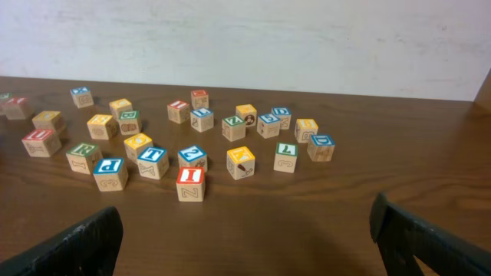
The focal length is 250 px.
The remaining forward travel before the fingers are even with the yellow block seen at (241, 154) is 22.6 cm.
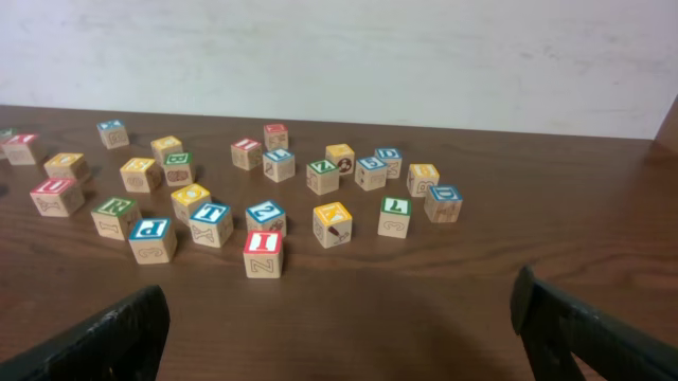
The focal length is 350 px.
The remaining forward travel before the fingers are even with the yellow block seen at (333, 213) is 22.5 cm.
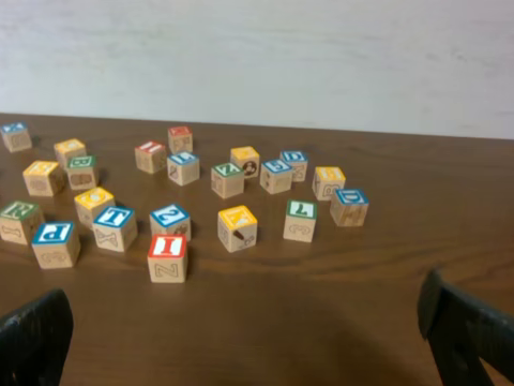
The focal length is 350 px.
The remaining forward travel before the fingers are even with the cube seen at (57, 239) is 18.3 cm.
